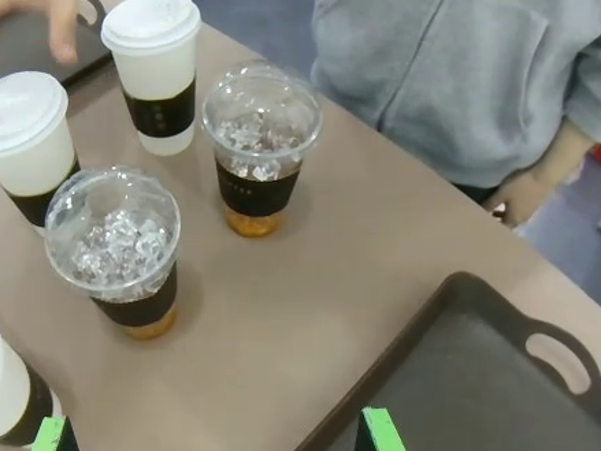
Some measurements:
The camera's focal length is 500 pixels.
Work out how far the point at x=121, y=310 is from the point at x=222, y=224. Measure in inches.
about 6.7 in
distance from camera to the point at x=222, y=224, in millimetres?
about 488 mm
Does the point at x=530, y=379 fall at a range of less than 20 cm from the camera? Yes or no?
no
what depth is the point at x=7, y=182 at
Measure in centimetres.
about 29.3 cm
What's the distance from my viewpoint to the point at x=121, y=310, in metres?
about 0.336 m
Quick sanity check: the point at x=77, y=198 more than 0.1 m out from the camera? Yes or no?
yes
